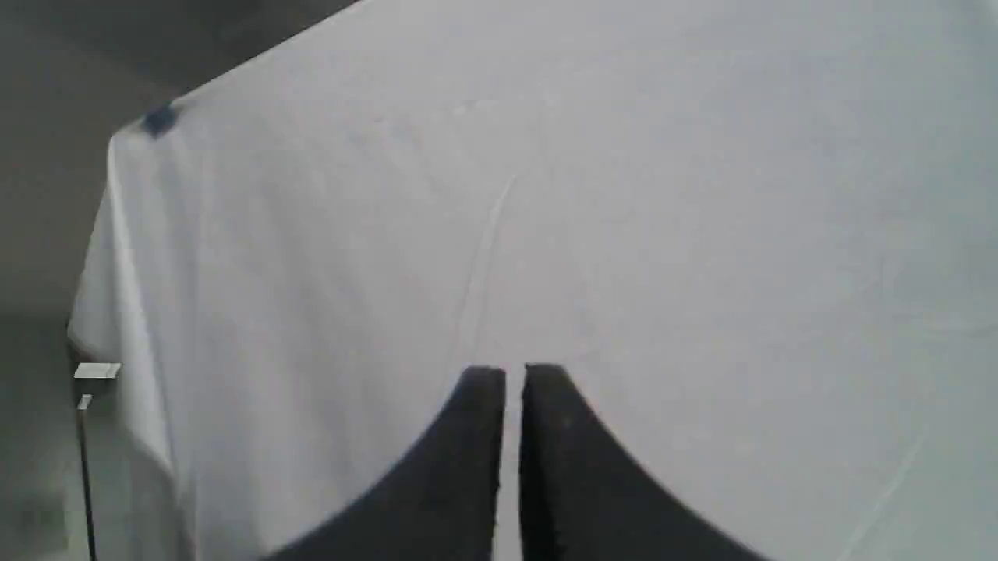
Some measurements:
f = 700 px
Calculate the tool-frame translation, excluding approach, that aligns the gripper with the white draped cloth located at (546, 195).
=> right: 2.8 centimetres, down: 7.0 centimetres
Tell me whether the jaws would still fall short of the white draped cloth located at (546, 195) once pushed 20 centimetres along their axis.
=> yes
